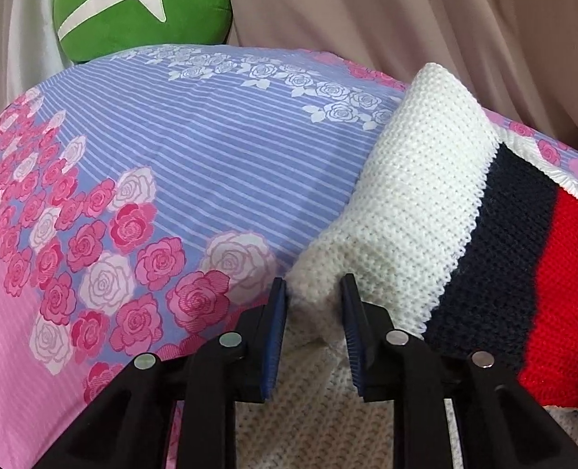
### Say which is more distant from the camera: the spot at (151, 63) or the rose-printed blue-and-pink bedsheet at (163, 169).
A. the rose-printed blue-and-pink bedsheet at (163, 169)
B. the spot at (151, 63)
B. the spot at (151, 63)

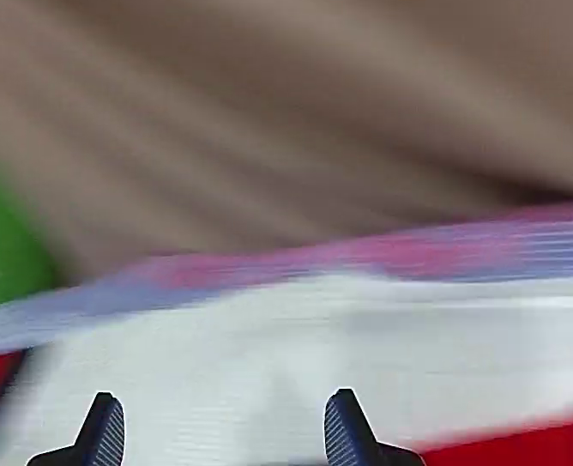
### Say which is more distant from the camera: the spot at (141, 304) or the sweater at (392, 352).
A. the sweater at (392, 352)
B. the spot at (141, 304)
B. the spot at (141, 304)

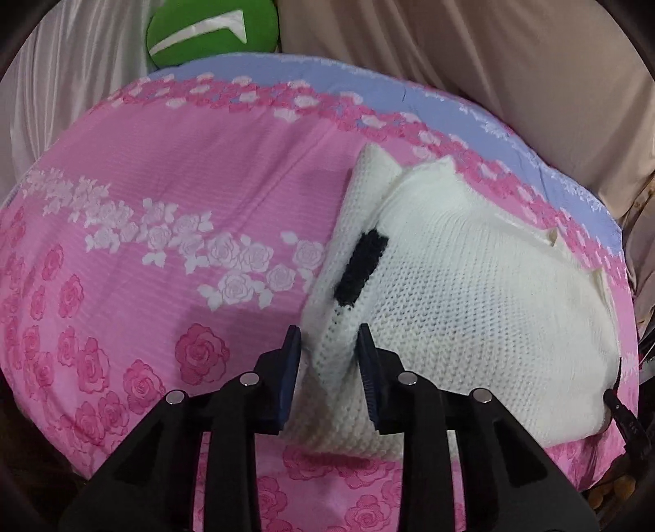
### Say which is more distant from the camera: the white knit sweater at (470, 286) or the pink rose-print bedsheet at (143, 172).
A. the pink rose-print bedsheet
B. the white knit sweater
A. the pink rose-print bedsheet

